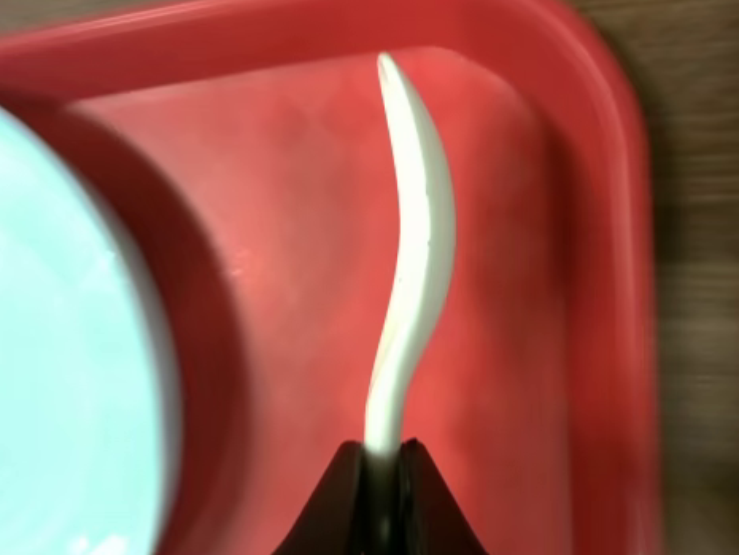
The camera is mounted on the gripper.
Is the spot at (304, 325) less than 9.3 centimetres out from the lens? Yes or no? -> no
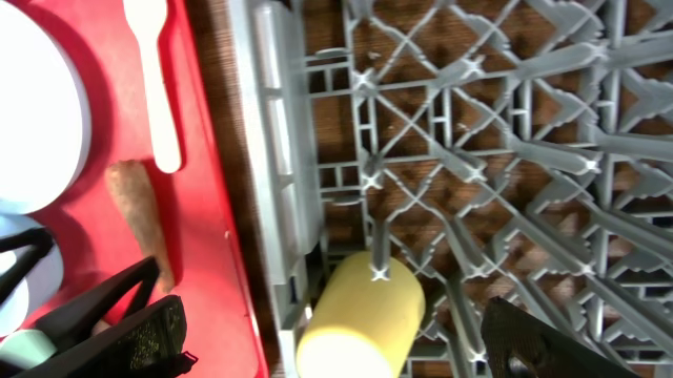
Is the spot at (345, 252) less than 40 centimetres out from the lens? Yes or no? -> yes
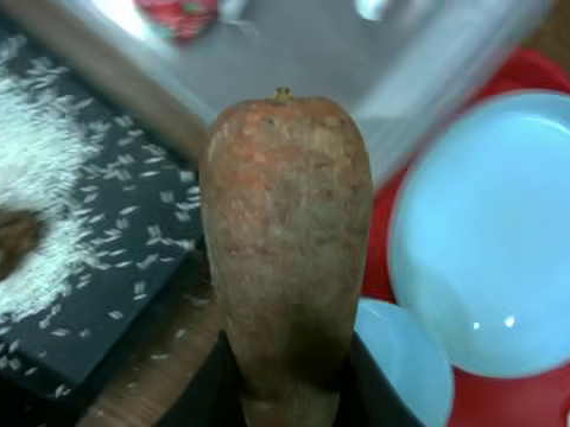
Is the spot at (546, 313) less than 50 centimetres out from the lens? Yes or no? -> yes
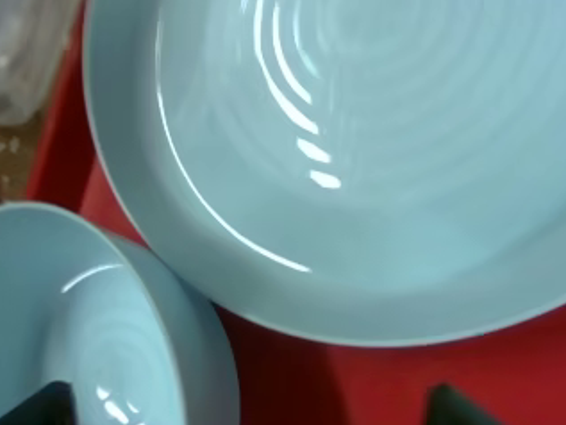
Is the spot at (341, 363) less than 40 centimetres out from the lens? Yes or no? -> yes
